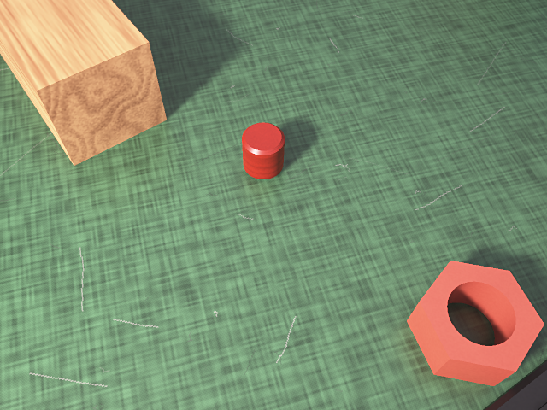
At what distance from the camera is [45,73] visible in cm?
21.0

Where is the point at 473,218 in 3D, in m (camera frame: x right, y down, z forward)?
(0.090, 0.006, 0.234)

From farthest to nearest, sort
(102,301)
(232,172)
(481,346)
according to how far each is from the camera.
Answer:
(232,172), (102,301), (481,346)

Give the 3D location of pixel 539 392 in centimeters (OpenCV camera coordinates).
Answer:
(9.2, 6.5, 17.9)

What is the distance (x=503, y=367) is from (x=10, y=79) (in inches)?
10.62

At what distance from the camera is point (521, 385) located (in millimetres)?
181

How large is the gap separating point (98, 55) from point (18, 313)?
0.110 m

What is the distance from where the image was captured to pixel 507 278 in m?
0.195

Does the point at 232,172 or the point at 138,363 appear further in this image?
the point at 232,172

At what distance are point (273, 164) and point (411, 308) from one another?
0.086m

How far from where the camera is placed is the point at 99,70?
0.711 feet

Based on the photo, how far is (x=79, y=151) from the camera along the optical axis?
0.242 meters

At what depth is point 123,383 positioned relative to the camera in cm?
19.2

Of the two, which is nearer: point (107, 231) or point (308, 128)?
point (107, 231)

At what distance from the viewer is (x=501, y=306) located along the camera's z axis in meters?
0.196

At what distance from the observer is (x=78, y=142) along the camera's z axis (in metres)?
0.237
